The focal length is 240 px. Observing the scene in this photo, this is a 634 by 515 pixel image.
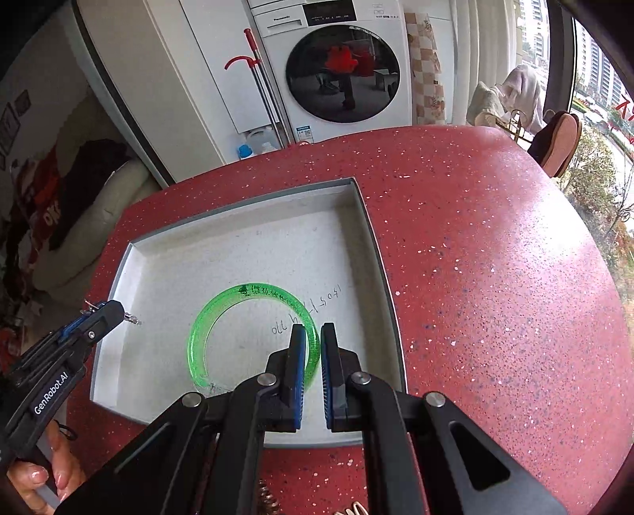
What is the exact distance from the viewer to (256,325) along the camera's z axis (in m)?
0.192

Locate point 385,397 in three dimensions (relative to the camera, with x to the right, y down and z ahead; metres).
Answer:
(0.022, 0.038, 0.063)

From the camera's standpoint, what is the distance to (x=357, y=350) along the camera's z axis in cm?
16.3

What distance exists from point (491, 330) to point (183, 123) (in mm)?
1001

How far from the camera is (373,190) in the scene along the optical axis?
249mm

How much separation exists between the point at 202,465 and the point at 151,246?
0.293 m

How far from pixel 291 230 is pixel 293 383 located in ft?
0.600

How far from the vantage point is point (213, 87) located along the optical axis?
2.662ft

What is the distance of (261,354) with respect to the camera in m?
0.177

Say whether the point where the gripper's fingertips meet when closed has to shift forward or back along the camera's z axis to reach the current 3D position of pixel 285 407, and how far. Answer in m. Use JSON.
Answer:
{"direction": "back", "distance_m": 0.064}

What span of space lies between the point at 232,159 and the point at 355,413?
1093 millimetres

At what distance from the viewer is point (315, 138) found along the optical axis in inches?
41.86

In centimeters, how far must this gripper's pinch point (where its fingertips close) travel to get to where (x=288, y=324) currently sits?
6.0

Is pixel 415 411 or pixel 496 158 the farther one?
pixel 496 158

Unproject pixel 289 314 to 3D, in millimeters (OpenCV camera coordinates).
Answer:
(-17, 34, 190)

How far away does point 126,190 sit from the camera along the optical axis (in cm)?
71.2

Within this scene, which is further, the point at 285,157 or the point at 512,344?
the point at 285,157

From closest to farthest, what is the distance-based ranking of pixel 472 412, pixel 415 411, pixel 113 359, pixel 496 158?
pixel 415 411 → pixel 472 412 → pixel 113 359 → pixel 496 158

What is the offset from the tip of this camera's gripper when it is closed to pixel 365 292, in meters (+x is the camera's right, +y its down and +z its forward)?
(0.041, -0.020, 0.056)

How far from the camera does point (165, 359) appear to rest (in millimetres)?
193

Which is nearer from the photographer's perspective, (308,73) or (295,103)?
(308,73)

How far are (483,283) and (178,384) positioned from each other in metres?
0.277

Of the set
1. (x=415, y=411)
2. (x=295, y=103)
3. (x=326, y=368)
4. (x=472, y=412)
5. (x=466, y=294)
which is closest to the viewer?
(x=415, y=411)

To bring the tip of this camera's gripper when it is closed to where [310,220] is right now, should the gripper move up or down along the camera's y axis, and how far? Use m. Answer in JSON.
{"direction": "up", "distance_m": 0.086}

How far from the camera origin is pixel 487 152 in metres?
0.250

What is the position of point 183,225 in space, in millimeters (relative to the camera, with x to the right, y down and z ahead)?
(-144, -51, 246)

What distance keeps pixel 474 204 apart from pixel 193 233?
314mm
